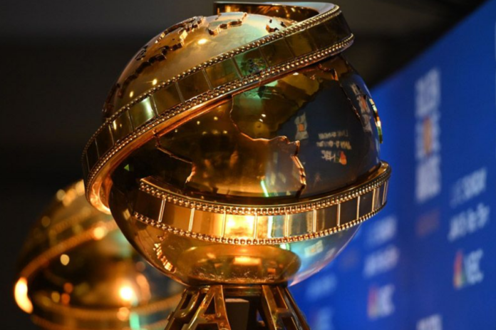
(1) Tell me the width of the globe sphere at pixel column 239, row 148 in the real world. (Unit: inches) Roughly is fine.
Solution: 16
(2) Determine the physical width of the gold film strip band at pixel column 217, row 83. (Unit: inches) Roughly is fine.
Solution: 2
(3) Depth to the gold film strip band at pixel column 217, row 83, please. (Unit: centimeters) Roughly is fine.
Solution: 182
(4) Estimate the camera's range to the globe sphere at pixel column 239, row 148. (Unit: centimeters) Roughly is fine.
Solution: 180
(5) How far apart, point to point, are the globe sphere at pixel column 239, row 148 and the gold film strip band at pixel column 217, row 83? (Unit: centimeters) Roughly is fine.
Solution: 10
